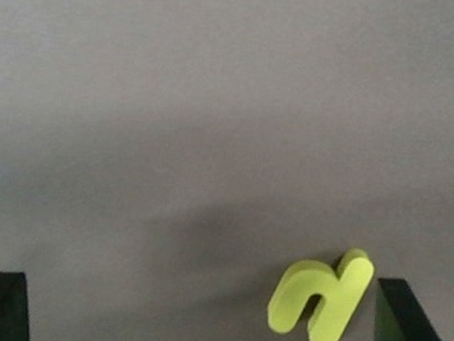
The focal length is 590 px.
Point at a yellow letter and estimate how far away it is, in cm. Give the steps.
Position in the image: (306, 280)
Opposite edges: (285, 274), (354, 309)
Apparent size = sqrt((354 - 285)**2 + (309 - 274)**2) = 77 px
True size ~ 2.4 cm
Distance from the camera = focal length * true size / apparent size = 590 * 2.4 / 77 = 18.4 cm
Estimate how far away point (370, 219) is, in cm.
18.3
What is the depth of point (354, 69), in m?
0.177
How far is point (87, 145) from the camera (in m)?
0.185
